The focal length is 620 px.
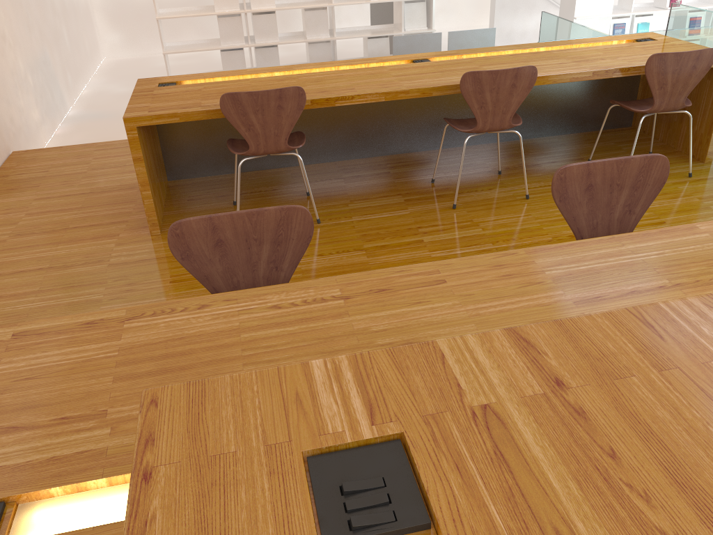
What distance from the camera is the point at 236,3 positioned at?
6204 mm

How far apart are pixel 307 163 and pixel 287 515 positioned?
3484mm

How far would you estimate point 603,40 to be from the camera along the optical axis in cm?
378

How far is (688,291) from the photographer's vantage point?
1.40 meters

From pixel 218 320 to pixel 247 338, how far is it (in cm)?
10

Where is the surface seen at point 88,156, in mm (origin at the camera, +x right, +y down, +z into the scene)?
(-2217, -917, 5101)

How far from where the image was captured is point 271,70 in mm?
3466

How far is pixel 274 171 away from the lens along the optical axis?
3.78 m

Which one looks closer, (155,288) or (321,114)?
(155,288)

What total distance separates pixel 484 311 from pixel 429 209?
6.26 feet

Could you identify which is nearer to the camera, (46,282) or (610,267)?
(610,267)

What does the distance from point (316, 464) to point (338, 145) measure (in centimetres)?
343

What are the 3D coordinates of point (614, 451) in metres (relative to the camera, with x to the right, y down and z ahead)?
(0.22, 0.16, 0.52)

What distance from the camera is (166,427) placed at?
0.57m

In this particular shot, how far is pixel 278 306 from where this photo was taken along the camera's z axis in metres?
1.42

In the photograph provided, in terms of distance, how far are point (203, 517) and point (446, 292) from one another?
102 cm

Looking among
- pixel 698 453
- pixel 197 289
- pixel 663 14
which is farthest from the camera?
pixel 663 14

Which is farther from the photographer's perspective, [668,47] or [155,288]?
[668,47]

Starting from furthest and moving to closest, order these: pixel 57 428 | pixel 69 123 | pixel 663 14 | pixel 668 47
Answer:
pixel 663 14
pixel 69 123
pixel 668 47
pixel 57 428

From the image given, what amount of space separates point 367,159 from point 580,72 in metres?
1.34

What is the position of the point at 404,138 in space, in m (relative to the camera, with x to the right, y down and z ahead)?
(0.30, -0.81, 3.91)

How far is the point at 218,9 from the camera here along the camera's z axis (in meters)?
6.19

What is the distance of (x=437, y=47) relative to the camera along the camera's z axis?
563cm
